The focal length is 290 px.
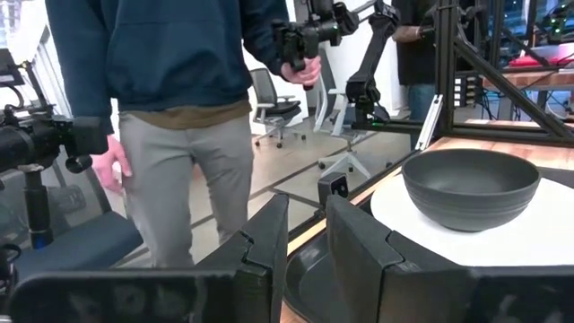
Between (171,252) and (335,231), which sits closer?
(335,231)

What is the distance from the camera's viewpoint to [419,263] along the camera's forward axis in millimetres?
60

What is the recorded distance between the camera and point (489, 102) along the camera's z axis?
1670 mm

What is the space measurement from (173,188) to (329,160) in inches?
83.32

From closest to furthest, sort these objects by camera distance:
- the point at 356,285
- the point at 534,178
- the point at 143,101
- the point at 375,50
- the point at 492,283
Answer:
the point at 492,283
the point at 356,285
the point at 534,178
the point at 143,101
the point at 375,50

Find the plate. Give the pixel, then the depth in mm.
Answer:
(538, 247), 332 mm

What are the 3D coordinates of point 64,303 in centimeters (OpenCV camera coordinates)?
(-2.6, 1.7, 3.5)

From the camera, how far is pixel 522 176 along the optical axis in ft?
1.162

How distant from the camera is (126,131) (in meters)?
0.676

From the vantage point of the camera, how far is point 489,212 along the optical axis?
0.316 meters

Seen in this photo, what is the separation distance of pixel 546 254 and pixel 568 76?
1.345m

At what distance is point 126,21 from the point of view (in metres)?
0.577

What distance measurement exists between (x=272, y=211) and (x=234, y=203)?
2.643 feet

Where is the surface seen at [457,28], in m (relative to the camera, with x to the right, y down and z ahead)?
(0.378, -0.291, 0.632)

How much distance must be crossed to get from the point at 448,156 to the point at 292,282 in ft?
0.953

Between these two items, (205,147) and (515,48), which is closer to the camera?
(205,147)

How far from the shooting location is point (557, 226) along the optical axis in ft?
1.138

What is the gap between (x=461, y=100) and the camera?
5.455 ft

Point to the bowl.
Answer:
[471, 187]
